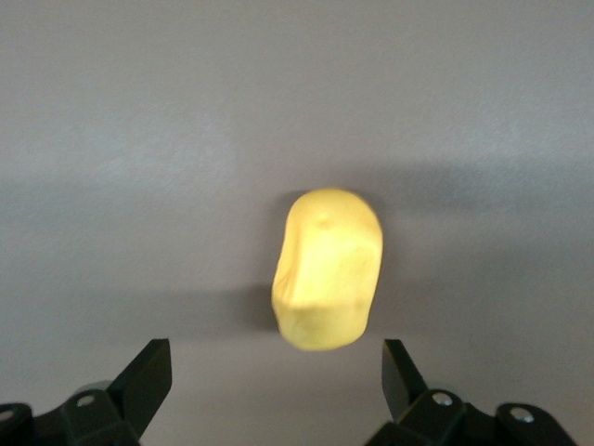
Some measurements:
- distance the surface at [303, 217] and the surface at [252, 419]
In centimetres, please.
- Roughly 14.3 centimetres
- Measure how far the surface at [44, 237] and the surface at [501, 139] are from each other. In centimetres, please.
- Roughly 28.1 centimetres
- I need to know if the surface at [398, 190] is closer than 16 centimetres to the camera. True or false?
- False
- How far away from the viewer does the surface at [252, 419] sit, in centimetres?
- Roughly 23.4 centimetres
